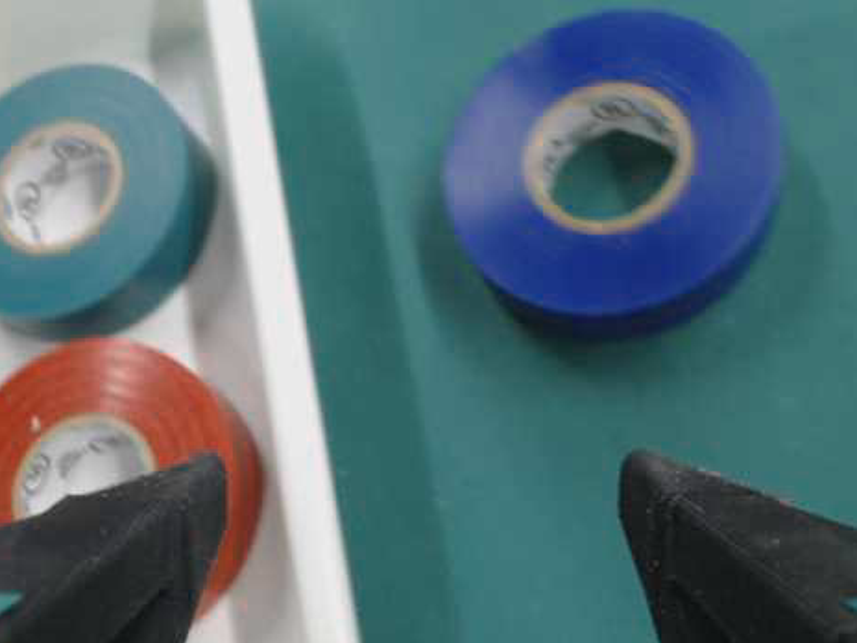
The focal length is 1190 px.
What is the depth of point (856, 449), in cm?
25.3
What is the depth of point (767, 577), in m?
0.10
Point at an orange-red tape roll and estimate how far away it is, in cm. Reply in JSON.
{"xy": [102, 400], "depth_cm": 28.1}
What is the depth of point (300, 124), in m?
0.31
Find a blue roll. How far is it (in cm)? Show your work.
Position in the image: (656, 76)
Opposite edges: (478, 266), (762, 77)
Size in pixels = √((762 − 478)² + (266 − 77)²) = 341 px
True size ≈ 7.4 cm
Distance from the camera = focal length × true size ÷ size in pixels = 1190 × 7.4 ÷ 341 = 25.8 cm
